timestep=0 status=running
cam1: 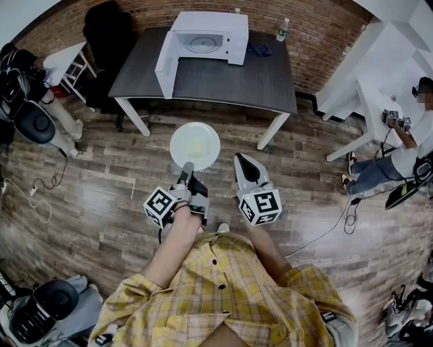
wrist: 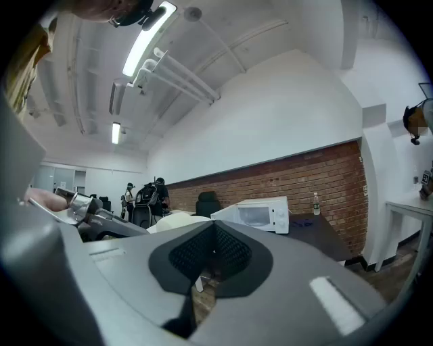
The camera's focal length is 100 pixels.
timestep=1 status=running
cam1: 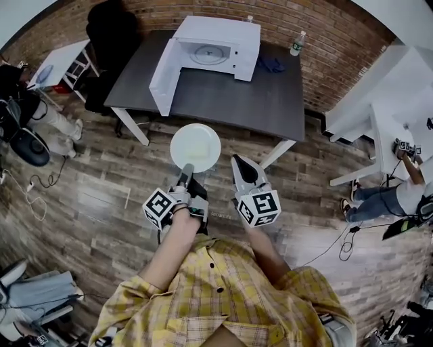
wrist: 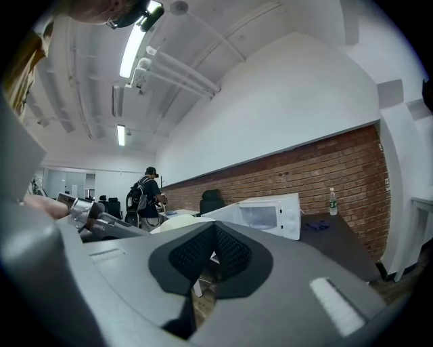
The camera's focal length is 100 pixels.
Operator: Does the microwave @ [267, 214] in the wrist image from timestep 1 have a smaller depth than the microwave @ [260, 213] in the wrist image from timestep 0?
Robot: yes
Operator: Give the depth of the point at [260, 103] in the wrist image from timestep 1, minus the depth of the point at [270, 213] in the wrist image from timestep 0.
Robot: 0.30m
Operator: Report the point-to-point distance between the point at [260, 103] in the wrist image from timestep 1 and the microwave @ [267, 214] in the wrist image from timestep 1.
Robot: 1.19m
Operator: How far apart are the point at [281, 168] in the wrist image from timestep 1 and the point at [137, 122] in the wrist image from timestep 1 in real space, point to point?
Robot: 3.54m
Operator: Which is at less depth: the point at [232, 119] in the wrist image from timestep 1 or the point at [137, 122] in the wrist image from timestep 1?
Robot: the point at [232, 119] in the wrist image from timestep 1
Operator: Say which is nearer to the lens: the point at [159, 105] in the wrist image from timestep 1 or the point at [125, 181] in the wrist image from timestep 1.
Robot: the point at [159, 105] in the wrist image from timestep 1
